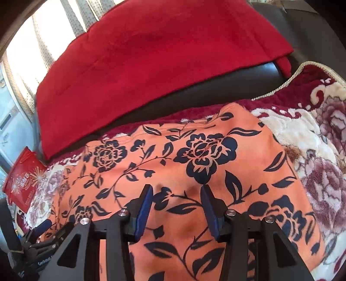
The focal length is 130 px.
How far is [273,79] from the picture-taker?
252mm

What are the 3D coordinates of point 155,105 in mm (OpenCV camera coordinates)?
(-52, -120, 332)

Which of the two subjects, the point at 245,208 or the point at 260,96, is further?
the point at 260,96

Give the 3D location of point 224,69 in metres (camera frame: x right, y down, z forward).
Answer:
(0.122, -0.204, 0.273)

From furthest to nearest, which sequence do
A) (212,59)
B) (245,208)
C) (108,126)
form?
(108,126), (212,59), (245,208)

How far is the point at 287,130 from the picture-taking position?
170 millimetres

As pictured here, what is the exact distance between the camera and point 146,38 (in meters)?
0.28

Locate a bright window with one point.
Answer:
(32,43)

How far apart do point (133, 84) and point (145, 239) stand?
35.8 centimetres

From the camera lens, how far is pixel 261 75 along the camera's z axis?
25.8 centimetres

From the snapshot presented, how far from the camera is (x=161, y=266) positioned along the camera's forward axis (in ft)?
0.28

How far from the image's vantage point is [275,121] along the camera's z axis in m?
0.19

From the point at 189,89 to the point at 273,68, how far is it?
0.850 ft

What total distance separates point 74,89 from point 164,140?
0.47 metres

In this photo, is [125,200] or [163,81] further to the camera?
[163,81]

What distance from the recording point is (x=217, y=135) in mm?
168

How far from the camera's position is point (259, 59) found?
0.24 metres

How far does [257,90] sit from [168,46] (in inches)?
10.37
